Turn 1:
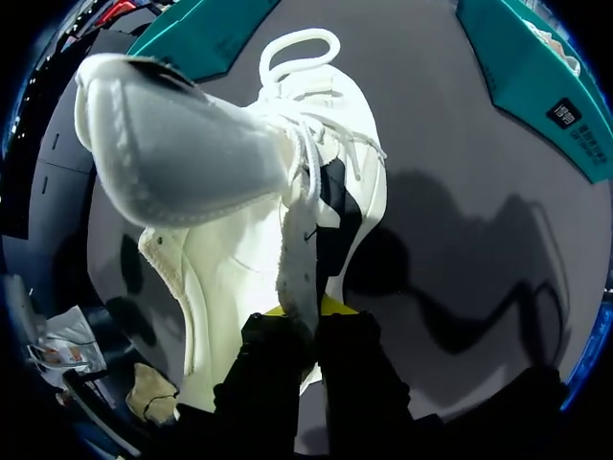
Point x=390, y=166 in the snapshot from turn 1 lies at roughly 185 mm from the camera.
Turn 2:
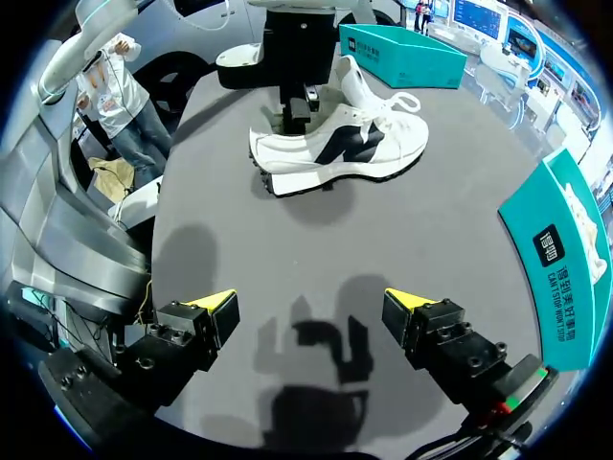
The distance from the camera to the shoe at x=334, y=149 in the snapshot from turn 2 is 243 mm.
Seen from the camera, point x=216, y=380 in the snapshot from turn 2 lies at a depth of 184 mm.
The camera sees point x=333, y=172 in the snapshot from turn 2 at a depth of 279 mm.
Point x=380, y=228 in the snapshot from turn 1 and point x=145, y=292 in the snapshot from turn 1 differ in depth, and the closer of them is point x=380, y=228 in the snapshot from turn 1.
